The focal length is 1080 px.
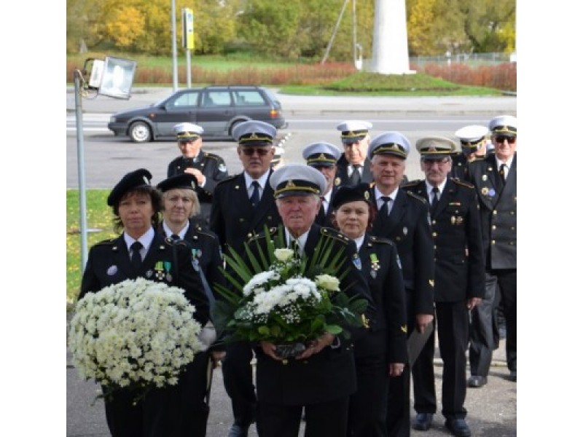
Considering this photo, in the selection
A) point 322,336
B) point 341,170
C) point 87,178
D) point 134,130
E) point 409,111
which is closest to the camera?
point 322,336

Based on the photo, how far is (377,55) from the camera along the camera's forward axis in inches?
1922

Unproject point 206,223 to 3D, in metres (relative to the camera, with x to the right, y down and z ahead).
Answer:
(-0.75, 0.05, 9.53)

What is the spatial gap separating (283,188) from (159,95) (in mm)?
43629

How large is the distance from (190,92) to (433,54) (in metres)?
41.3

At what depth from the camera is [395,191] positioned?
7.22 metres

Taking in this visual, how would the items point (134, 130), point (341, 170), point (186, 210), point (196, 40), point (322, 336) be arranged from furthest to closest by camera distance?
point (196, 40), point (134, 130), point (341, 170), point (186, 210), point (322, 336)

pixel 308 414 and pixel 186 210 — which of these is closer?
pixel 308 414

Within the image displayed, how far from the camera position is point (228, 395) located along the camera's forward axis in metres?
7.79

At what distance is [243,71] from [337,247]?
54.3 meters

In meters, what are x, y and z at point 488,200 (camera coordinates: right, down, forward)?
(1.68, -0.15, 9.21)

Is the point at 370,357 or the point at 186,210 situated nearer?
the point at 370,357

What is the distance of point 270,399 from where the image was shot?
17.8 ft

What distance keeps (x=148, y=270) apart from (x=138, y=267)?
0.06m

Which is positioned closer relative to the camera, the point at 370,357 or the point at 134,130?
the point at 370,357

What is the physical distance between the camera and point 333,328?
5.14 meters

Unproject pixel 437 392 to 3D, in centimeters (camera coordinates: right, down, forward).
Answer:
(119, 142, 882)

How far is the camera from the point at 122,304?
5496 mm

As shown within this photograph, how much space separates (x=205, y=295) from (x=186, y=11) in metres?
29.4

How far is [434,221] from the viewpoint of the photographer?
8.00 m

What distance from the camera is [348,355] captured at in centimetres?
556

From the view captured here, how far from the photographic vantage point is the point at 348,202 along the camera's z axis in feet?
20.5

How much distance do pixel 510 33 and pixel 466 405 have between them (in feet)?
190
